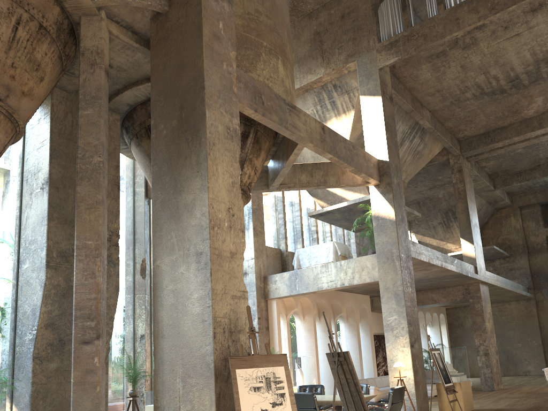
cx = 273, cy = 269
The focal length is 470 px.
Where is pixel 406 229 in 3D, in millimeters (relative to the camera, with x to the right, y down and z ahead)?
(3377, -1010, 11944)

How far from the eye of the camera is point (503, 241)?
995 inches

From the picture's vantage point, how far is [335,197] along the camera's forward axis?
15.5 meters

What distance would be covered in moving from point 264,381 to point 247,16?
22.8ft

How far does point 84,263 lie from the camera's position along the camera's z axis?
5.88 metres

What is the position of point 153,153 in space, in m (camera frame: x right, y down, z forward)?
(-1.64, -1.57, 6.39)

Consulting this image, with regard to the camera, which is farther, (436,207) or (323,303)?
(436,207)

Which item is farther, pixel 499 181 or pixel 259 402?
pixel 499 181

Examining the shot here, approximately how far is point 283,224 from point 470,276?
647cm

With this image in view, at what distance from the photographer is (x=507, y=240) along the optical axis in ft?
82.5

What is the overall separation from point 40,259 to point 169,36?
402 cm

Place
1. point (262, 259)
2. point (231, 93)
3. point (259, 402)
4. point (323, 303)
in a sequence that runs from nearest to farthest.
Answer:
point (259, 402) < point (231, 93) < point (262, 259) < point (323, 303)

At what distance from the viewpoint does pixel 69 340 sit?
787cm

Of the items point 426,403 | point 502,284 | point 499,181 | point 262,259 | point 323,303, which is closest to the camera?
point 426,403

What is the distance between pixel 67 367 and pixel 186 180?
13.5ft

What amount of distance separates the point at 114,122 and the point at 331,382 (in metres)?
10.9

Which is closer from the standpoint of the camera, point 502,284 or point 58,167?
point 58,167

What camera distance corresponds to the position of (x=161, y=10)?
21.5ft

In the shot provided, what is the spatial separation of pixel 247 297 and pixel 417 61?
34.0ft

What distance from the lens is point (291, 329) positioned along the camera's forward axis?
58.9 meters

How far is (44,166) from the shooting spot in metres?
7.94

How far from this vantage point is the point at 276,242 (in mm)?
53287

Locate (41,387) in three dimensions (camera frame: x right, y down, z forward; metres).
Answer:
(-3.69, 1.87, 7.46)
